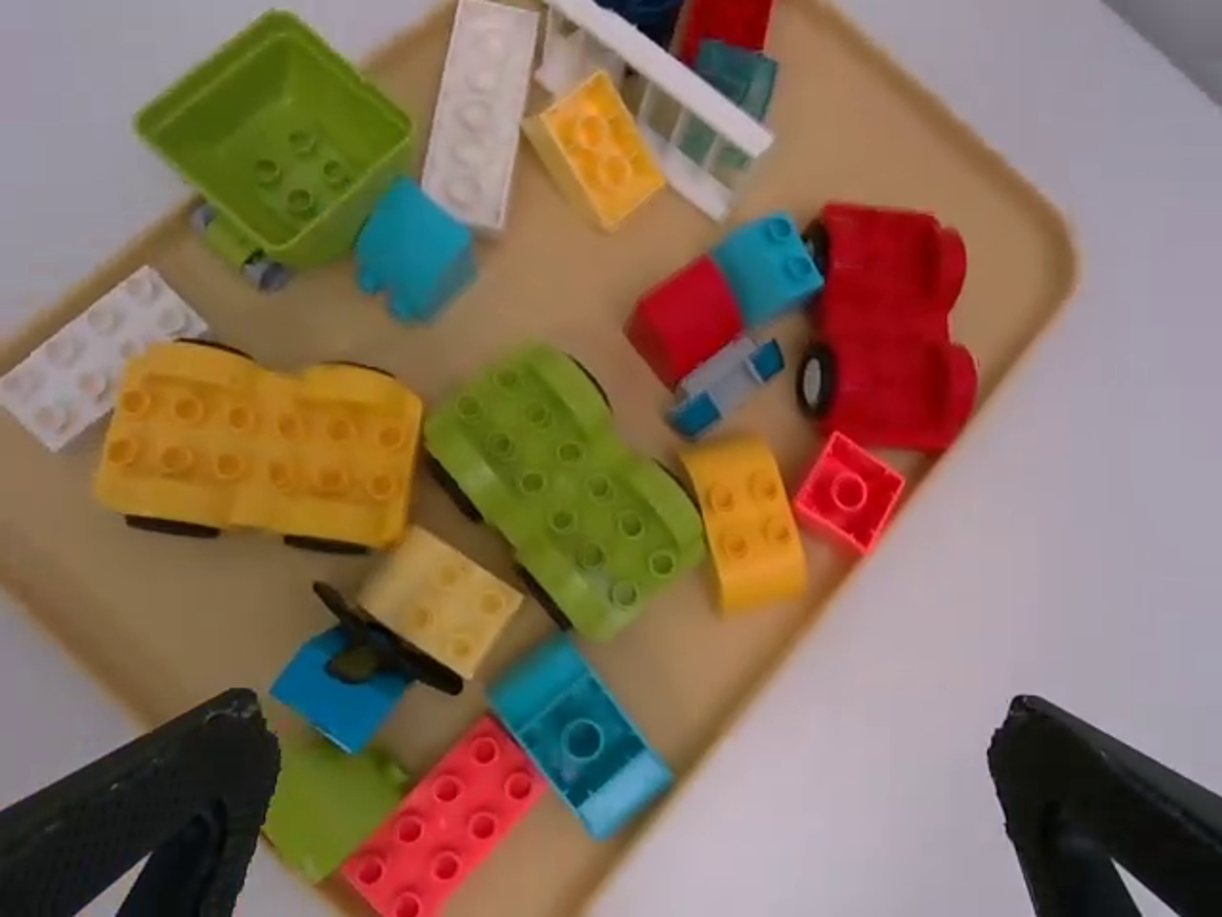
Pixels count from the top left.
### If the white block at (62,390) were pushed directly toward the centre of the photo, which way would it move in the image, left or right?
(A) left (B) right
B

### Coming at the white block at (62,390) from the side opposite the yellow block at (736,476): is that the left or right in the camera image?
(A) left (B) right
A

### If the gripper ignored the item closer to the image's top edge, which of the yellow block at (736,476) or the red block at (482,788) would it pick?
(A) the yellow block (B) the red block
B

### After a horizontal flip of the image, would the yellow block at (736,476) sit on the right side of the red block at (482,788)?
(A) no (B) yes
A

